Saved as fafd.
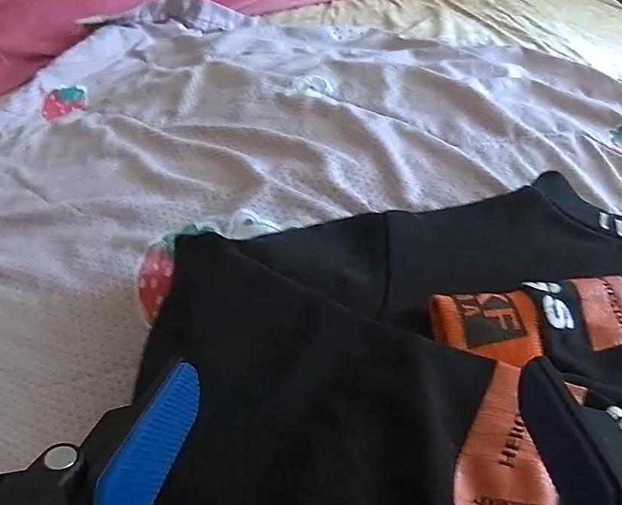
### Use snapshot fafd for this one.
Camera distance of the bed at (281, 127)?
0.343 m

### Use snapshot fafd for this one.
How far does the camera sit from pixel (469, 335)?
0.196 m

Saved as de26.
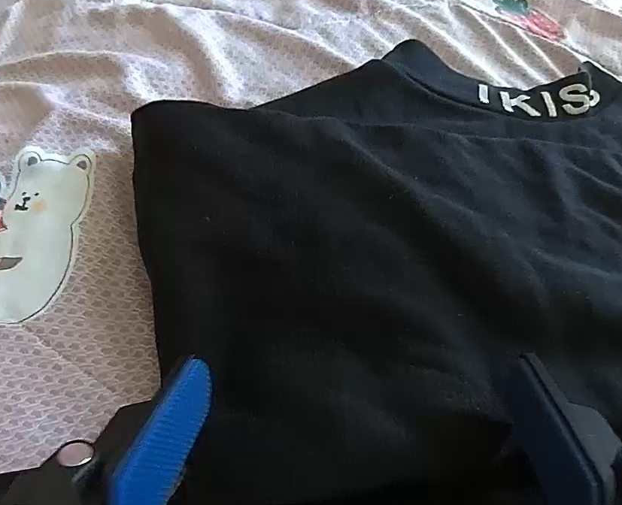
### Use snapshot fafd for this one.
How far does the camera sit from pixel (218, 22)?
0.579 m

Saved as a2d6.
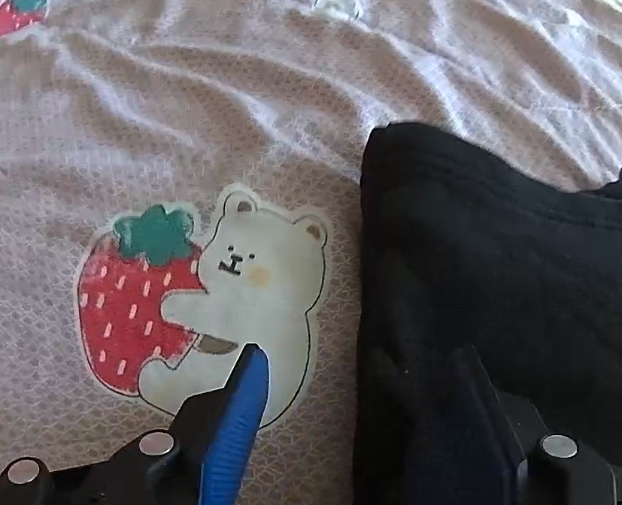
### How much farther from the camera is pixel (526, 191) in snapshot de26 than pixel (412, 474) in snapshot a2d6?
0.068 m

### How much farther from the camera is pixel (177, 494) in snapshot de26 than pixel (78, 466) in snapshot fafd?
0.040 m

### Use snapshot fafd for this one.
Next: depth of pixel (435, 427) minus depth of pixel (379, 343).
-0.035 m

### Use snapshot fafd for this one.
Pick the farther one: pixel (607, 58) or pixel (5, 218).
pixel (607, 58)

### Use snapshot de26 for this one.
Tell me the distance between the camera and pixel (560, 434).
0.076 m

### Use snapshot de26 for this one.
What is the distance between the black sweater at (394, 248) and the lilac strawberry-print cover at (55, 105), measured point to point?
0.189 m

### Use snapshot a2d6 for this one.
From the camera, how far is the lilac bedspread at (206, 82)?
0.218 m

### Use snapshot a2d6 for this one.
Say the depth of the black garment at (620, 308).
0.136 m

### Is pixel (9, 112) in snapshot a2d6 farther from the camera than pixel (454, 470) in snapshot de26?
yep

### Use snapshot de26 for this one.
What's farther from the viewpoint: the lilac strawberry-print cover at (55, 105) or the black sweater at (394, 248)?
the lilac strawberry-print cover

